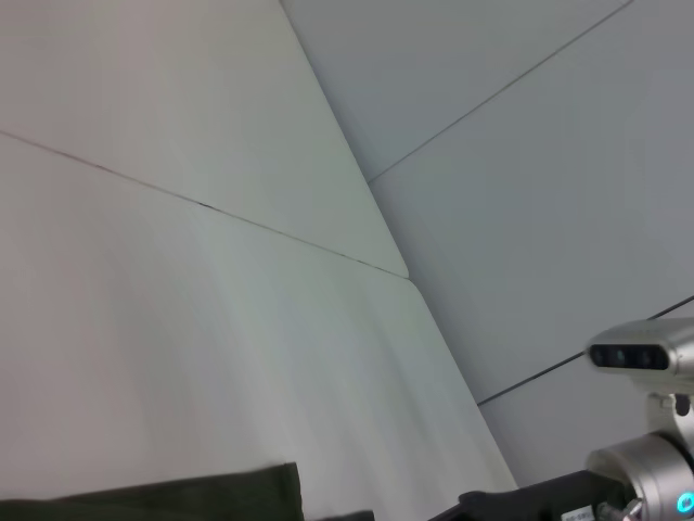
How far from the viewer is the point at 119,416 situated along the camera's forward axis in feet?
1.164

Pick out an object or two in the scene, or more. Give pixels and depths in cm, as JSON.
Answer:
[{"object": "shirt", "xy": [195, 498], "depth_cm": 36.4}]

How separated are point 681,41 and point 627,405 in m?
0.464

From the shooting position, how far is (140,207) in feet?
1.558

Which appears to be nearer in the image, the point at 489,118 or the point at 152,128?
the point at 152,128

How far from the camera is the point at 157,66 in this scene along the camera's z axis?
0.619m

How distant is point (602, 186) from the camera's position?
2.851 ft

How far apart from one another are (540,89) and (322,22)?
382 millimetres

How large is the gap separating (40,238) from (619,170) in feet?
2.383

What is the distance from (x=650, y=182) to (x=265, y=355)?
1.924 ft

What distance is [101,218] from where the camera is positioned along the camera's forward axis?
43.1cm

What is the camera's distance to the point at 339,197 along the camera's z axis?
0.875 m

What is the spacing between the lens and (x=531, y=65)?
93.0cm

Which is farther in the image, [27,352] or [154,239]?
[154,239]

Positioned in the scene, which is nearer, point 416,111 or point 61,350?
point 61,350

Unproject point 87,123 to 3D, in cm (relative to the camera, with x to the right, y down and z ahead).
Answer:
(-18.0, -10.1, 47.5)

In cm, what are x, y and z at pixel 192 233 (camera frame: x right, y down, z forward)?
(-11.4, -2.4, 51.4)

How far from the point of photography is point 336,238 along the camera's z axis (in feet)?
2.562
